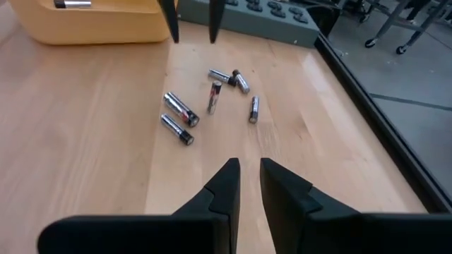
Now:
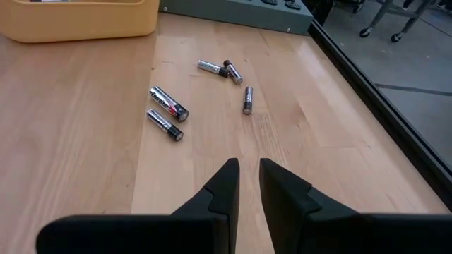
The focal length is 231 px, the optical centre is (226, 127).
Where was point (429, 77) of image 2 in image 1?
[431, 91]
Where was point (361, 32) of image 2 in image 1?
[366, 43]
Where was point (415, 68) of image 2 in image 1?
[418, 81]
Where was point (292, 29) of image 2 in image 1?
[298, 41]
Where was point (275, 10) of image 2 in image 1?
[284, 23]
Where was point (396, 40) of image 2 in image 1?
[401, 52]
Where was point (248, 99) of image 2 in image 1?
[255, 109]
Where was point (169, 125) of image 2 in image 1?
[181, 130]
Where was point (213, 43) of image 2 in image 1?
[223, 52]
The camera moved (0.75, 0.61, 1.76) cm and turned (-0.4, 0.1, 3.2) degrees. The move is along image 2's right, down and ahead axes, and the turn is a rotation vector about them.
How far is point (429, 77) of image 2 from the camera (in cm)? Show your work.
Same point in image 1: (431, 91)
Lens distortion: small
Without the rotation = (431, 91) rotated by (0.4, -0.1, -3.2) degrees = (428, 78)
Parallax in x = 428 - 429 = -1 px, too small to triangulate
Depth ≈ 257.1 cm
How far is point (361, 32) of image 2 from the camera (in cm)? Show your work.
Same point in image 1: (366, 43)
Lens distortion: small
Without the rotation = (366, 43) rotated by (0.4, -0.1, -3.2) degrees = (361, 34)
Parallax in y = 34 - 32 = 2 px, too small to triangulate
Depth ≈ 313.3 cm
